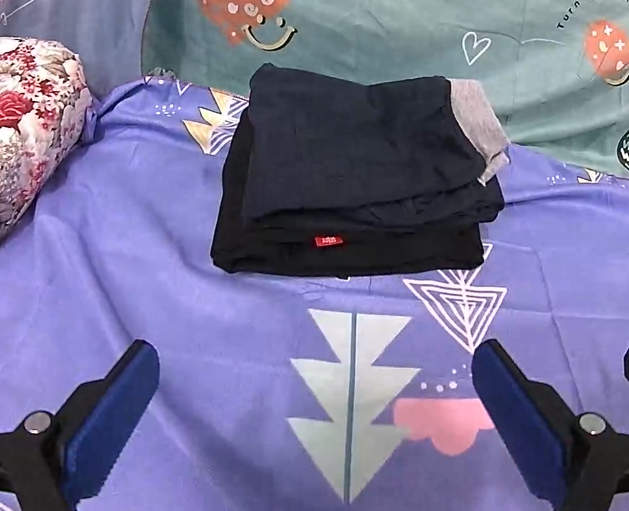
purple patterned sheet (x, y)	x=201, y=337
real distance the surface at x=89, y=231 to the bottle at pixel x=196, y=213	Not in the image
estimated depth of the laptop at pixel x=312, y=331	Laptop not found
spatial distance the surface at x=129, y=46 to the surface at x=264, y=319	17.2 inches
